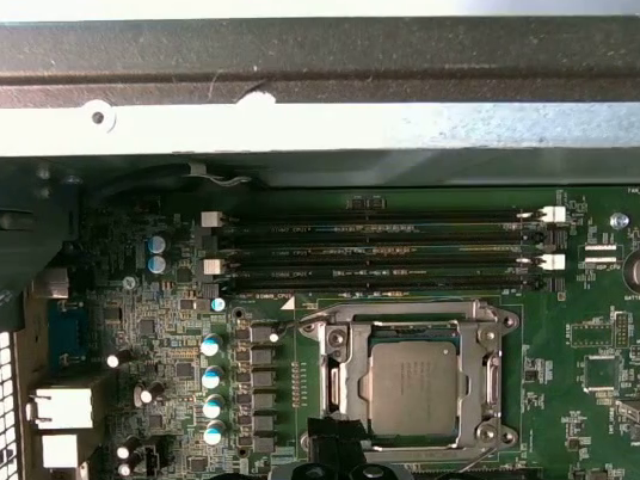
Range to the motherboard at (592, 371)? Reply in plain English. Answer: 22.5 cm, roughly.
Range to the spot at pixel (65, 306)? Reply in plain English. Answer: 20.9 cm, roughly.
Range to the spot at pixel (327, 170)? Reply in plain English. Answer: 19.0 cm, roughly.
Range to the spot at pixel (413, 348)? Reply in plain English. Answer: 21.2 cm, roughly.
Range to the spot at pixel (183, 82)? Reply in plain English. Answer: 6.7 cm, roughly.
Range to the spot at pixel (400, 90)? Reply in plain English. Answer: 6.9 cm, roughly.
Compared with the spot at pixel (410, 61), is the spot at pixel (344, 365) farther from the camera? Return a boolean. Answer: true
